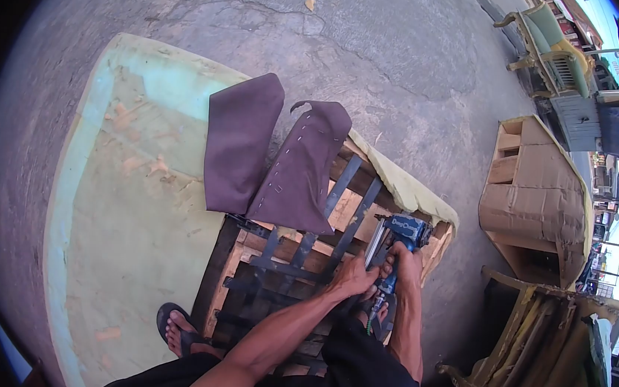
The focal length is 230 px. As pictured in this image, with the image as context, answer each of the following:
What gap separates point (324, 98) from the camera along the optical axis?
682 millimetres

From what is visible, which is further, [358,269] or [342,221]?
[342,221]

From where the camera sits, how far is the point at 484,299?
90.1 centimetres

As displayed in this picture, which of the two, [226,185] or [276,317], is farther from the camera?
[226,185]

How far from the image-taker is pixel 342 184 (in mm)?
515

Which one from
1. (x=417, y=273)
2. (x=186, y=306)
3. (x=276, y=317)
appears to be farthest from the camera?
(x=186, y=306)

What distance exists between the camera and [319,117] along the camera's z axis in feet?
1.51

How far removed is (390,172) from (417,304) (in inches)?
11.60

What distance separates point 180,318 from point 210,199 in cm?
29.7

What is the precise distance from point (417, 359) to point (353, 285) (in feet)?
0.67

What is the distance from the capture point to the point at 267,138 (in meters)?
0.47

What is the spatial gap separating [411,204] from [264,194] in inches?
13.95

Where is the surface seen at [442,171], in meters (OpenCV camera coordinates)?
(0.528, -0.095, 0.801)

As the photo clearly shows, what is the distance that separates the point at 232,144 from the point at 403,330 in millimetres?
491

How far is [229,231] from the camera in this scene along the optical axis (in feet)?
1.98

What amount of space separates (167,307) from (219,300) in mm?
140

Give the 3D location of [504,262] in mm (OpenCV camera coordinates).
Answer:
(1185, 406, 962)

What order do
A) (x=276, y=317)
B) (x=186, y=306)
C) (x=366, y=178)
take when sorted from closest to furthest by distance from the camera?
(x=276, y=317)
(x=186, y=306)
(x=366, y=178)

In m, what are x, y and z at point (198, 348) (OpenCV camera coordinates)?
(-0.268, 0.353, 0.394)

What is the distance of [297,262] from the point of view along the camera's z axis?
0.52m

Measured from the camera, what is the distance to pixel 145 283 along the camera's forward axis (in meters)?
0.41

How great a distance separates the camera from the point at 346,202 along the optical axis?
52.8 cm

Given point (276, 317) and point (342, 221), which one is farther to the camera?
point (342, 221)
